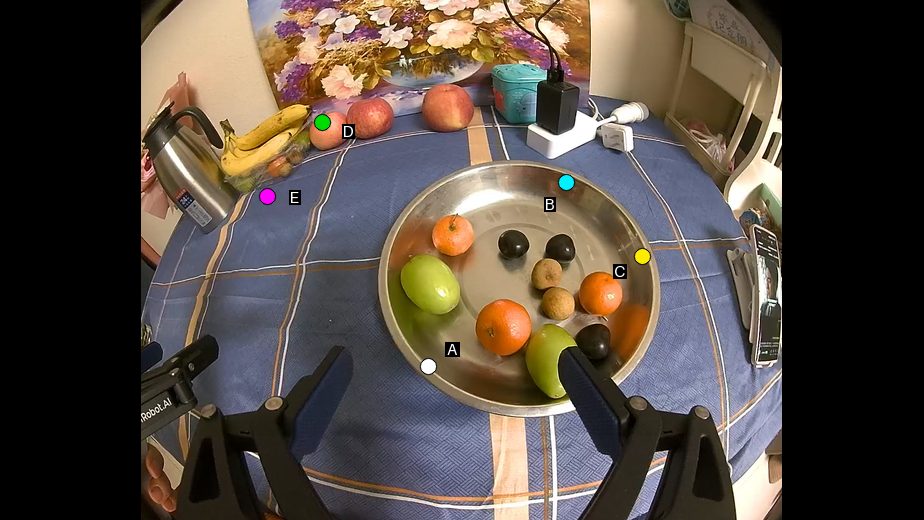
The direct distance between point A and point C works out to 198 mm.
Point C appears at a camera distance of 189 mm.
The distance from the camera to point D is 343 mm.
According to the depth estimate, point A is 158 mm from the camera.
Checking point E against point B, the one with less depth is point B.
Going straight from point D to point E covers 152 mm.
